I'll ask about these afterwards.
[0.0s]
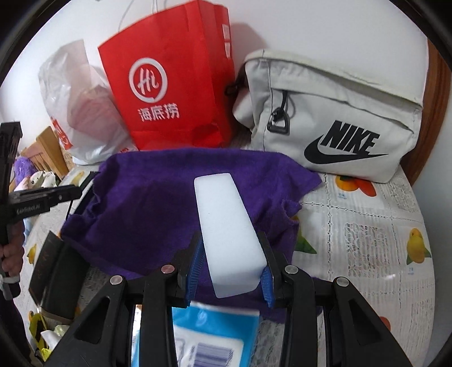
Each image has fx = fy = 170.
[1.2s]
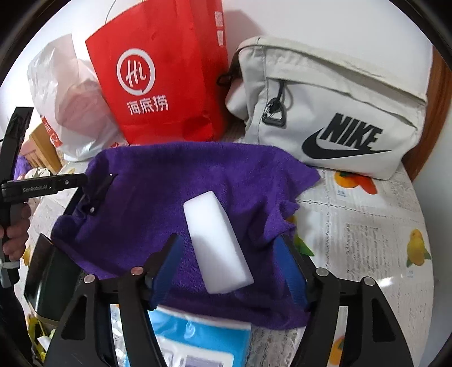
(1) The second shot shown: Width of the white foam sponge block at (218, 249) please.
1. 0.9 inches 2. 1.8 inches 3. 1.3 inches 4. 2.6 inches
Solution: 3
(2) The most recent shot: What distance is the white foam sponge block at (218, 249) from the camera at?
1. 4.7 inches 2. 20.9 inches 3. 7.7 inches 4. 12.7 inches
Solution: 1
